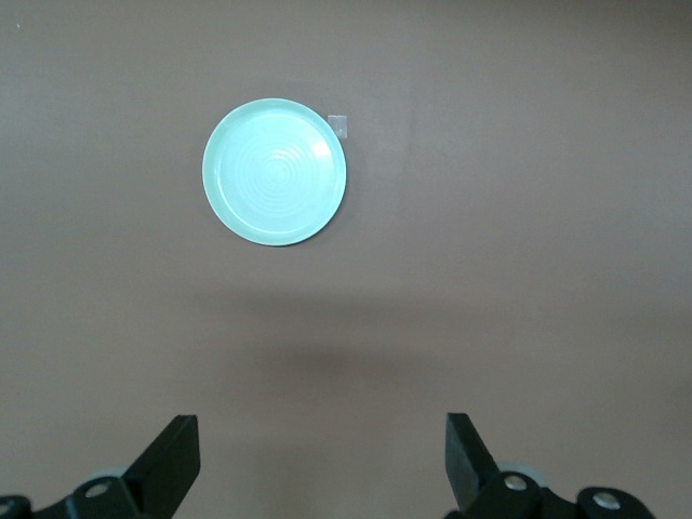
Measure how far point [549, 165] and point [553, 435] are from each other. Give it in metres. 0.372 meters
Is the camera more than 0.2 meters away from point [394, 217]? Yes
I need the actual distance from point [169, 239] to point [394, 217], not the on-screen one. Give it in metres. 0.304 meters
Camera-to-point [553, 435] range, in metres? 0.585 meters
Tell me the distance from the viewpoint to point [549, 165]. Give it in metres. 0.540 meters
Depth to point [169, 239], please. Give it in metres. 0.565 meters
